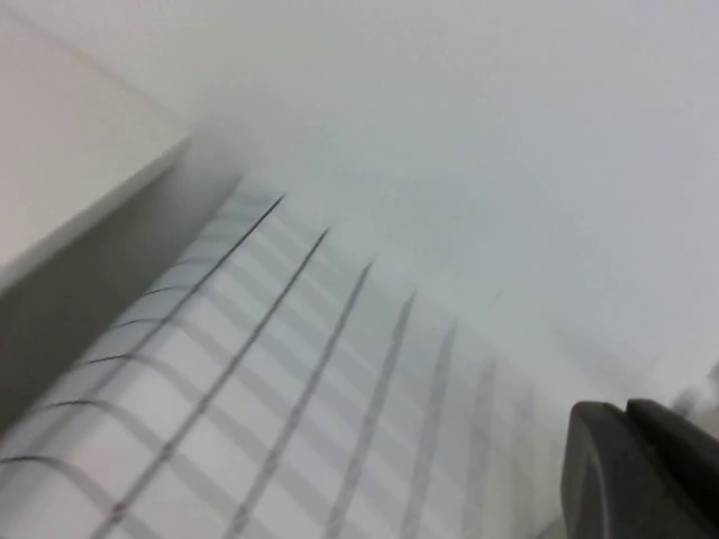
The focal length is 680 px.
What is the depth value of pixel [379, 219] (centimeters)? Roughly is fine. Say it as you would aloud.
sixty-two centimetres
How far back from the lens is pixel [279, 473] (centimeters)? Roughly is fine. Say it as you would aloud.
thirty-five centimetres
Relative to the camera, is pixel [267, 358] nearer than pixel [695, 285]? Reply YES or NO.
YES
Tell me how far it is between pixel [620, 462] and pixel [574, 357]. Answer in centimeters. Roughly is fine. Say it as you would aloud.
sixty centimetres
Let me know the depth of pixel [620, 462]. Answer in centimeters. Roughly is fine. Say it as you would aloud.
nine centimetres
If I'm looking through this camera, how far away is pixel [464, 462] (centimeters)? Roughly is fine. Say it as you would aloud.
forty-six centimetres
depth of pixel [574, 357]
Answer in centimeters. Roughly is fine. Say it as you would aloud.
sixty-six centimetres
